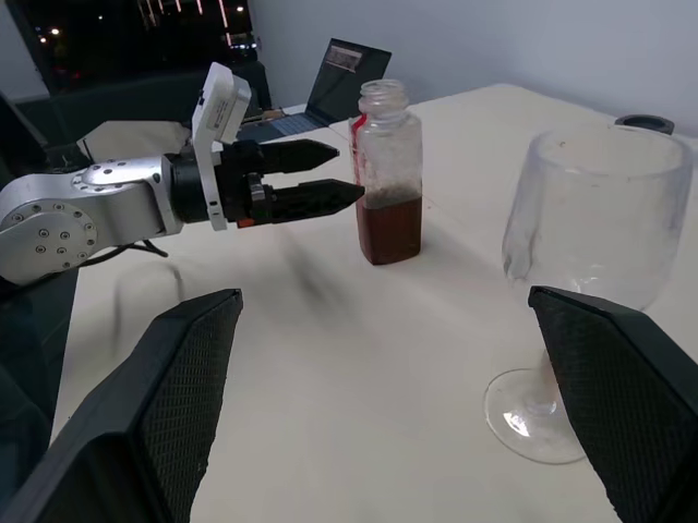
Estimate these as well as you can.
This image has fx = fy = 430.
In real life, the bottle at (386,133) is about 15.7 centimeters long.
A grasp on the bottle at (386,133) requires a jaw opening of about 5.6 centimeters.
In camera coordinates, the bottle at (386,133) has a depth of 33.5 centimeters.
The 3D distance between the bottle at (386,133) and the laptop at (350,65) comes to 82.7 centimeters.
